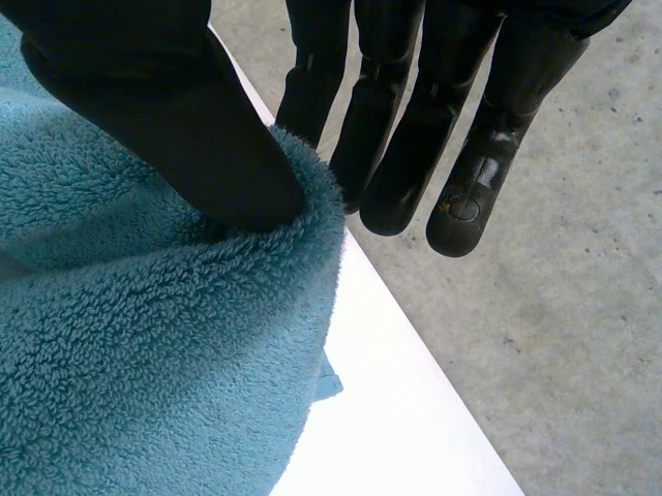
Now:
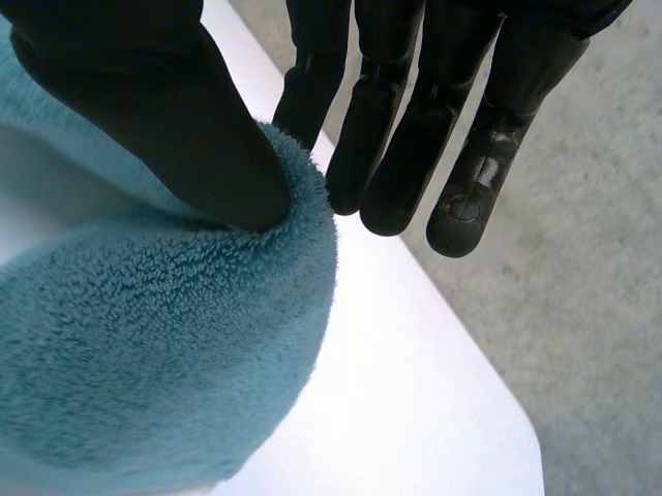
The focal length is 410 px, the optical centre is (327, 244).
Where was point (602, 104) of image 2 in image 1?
[601, 182]
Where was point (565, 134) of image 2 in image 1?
[566, 209]
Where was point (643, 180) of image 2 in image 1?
[644, 257]
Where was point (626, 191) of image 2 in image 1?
[627, 268]
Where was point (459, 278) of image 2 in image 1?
[458, 348]
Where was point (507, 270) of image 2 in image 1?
[508, 342]
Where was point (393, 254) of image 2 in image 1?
[392, 321]
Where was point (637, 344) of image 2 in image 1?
[646, 428]
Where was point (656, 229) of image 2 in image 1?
[658, 308]
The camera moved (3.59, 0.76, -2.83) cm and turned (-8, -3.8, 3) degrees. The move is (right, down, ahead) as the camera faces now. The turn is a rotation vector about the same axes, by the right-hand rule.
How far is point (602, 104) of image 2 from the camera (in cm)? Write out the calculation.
Match in image 1: (601, 182)
Lens distortion: small
With the camera's turn undone = (601, 182) rotated by (8, 3.8, -3) degrees = (647, 101)
Parallax in x = 647 - 602 = 45 px
Pixels from centre = 647 - 327 = 320 px
Depth = (focal length * move right - pixels from centre * move ahead) / parallax = (410 * 3.59 - 320 * (-2.83)) / 45 = (1471.9 - (-905.6)) / 45 = 2377.5 / 45 = 52.8 cm
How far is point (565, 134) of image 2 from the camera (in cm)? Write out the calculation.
Match in image 1: (566, 209)
Lens distortion: small
With the camera's turn undone = (566, 209) rotated by (8, 3.8, -3) degrees = (607, 133)
Parallax in x = 607 - 565 = 42 px
Pixels from centre = 607 - 327 = 280 px
Depth = (focal length * move right - pixels from centre * move ahead) / parallax = (410 * 3.59 - 280 * (-2.83)) / 42 = (1471.9 - (-792.4)) / 42 = 2264.3 / 42 = 53.9 cm
